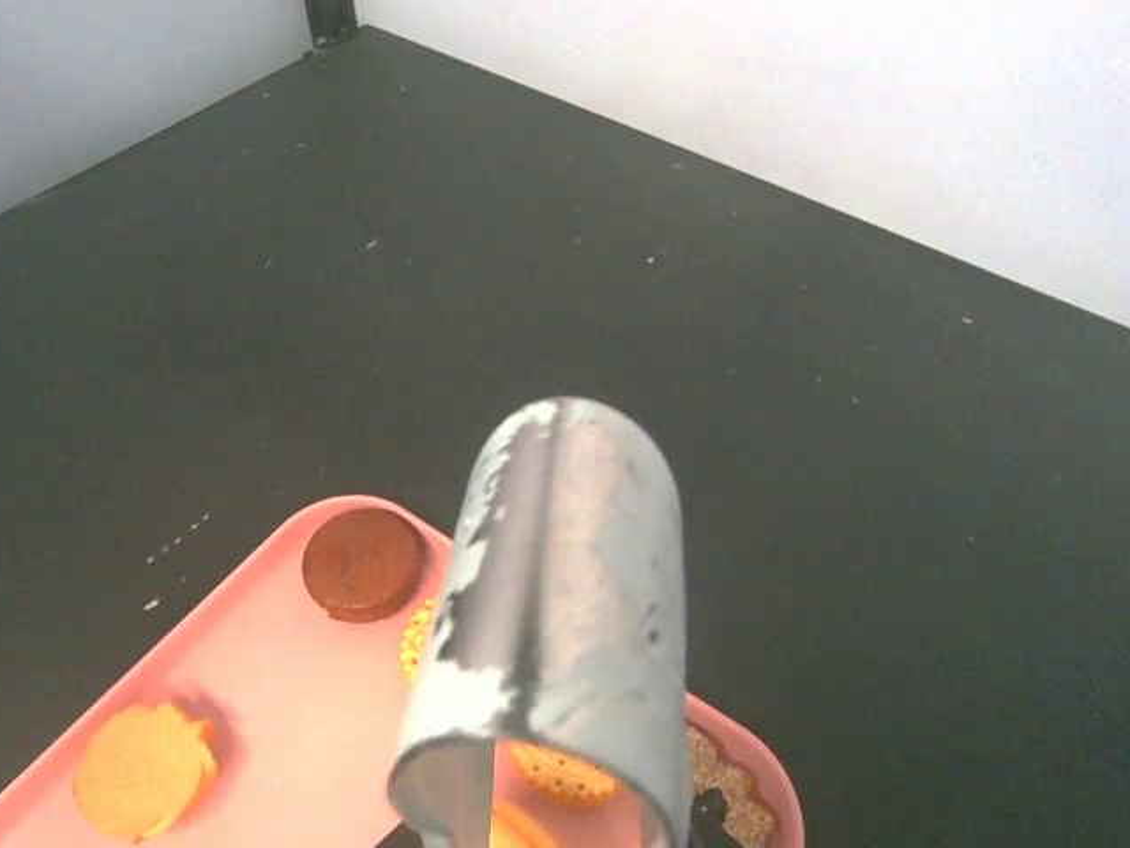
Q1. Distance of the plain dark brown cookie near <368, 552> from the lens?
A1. Roughly 292 mm.

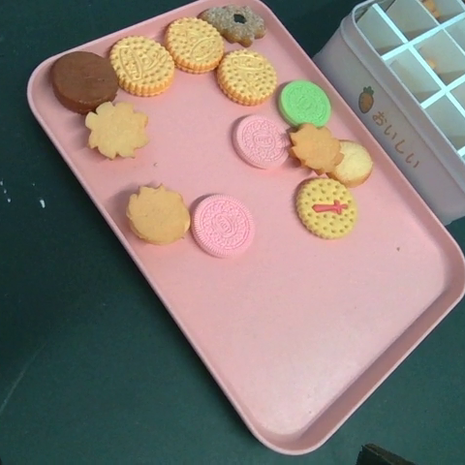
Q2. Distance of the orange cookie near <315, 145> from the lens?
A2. Roughly 317 mm.

